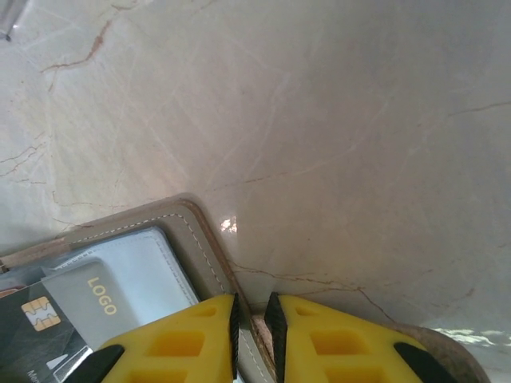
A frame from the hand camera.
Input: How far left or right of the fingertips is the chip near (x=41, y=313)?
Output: Left by 7.5 cm
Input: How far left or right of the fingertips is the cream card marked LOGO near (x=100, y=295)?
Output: Left by 5.4 cm
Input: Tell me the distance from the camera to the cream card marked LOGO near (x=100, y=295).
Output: ~10.8 cm
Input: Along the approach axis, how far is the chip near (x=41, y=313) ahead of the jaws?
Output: ~1.1 cm
